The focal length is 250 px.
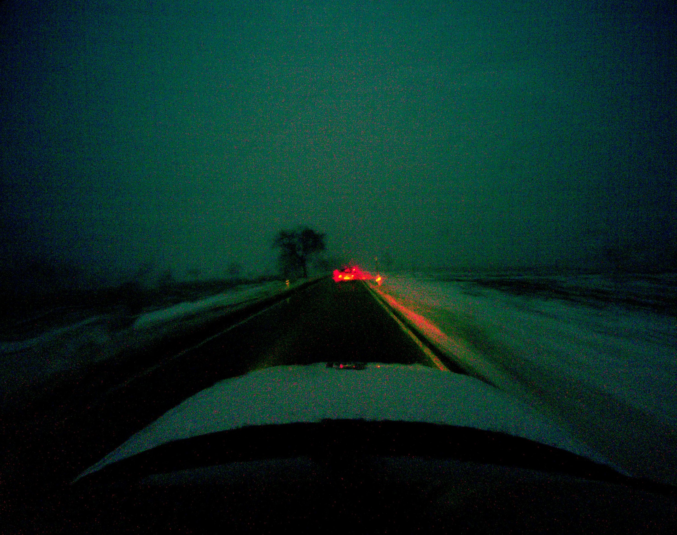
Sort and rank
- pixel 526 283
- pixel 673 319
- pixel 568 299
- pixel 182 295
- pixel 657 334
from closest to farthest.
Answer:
pixel 657 334
pixel 673 319
pixel 568 299
pixel 526 283
pixel 182 295

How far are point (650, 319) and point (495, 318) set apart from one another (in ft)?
12.7

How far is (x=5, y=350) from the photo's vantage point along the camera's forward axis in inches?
240

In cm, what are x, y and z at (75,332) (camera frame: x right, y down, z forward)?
(-825, 203, 781)

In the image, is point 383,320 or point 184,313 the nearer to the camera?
point 383,320

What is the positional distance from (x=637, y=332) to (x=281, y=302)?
36.6 ft

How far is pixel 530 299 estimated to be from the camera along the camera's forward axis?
11095mm

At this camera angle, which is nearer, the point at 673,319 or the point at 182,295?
the point at 673,319

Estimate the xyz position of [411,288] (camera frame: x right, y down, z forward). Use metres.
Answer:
(4.73, 1.52, 17.66)

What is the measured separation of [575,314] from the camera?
792cm

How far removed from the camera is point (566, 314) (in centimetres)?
798

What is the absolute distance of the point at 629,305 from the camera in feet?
29.1

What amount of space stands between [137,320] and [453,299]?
12.7 meters

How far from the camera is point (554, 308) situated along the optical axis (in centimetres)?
900

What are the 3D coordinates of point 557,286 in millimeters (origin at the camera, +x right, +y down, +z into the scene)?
(13673, 1261, 16139)

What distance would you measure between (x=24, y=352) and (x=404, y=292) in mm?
14517

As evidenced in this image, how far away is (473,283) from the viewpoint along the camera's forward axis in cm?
1930

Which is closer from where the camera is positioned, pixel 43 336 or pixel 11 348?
pixel 11 348

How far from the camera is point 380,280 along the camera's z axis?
1894cm

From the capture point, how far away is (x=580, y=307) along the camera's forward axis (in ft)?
29.5

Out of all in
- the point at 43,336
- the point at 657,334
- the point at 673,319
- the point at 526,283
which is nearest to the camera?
the point at 657,334

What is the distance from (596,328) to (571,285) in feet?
44.1

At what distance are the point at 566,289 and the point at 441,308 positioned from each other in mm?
10338
